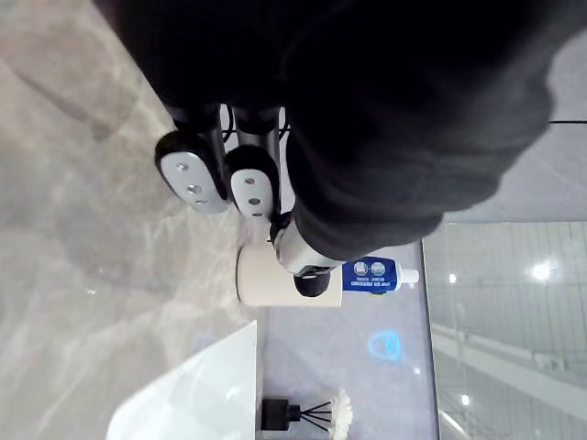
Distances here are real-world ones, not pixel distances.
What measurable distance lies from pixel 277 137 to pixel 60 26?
71mm

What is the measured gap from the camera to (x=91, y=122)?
94mm

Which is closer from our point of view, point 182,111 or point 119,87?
point 182,111

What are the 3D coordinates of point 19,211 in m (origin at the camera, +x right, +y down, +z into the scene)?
(-0.072, -0.005, 0.072)

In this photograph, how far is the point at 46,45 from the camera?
0.076m

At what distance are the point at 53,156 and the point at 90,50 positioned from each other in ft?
0.130

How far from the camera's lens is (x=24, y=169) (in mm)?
73

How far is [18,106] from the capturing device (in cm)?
7.1

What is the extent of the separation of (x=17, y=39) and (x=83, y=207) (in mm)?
47

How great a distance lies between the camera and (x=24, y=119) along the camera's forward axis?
0.072m

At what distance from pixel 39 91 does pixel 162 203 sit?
0.230 ft

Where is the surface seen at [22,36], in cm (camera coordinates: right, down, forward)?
(-7.1, -5.0, 7.0)

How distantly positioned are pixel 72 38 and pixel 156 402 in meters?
0.155

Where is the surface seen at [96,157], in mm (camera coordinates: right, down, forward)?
(-70, -26, 97)

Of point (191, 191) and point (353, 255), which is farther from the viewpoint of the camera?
point (191, 191)

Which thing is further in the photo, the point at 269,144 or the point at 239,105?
the point at 269,144

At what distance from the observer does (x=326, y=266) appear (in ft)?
0.298

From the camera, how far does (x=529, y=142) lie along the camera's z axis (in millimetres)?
51

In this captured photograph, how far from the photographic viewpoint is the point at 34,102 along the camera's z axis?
0.075 m

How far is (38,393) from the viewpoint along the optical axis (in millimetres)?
77
